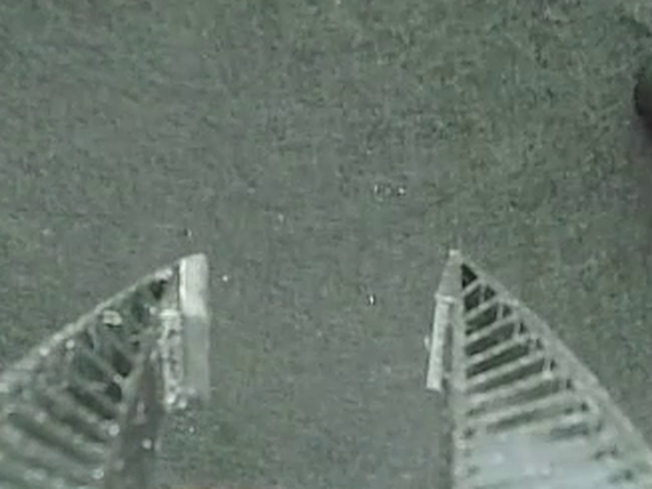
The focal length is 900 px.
Operator: Give the depth of the spot at 341,426 relative to the camera.
Robot: ~220 mm
Operator: Give the depth of the spot at 547,136 relative to the camera.
Robot: ~204 mm
Operator: Give the depth of the spot at 555,454 relative to the camera.
Robot: ~96 mm
Operator: Give the depth of the spot at 194,22 relative to the camera.
Robot: ~190 mm
Operator: Give the depth of the spot at 339,192 relative to the camera.
Robot: ~204 mm
Operator: Give the depth of the spot at 577,298 relative to the camera.
Robot: ~216 mm
Operator: From this vantage point, how far off is the spot at 74,358?
Robot: ~108 mm
Operator: Now find how far the spot at 555,454 is from the spot at 341,426.
Robot: ~128 mm
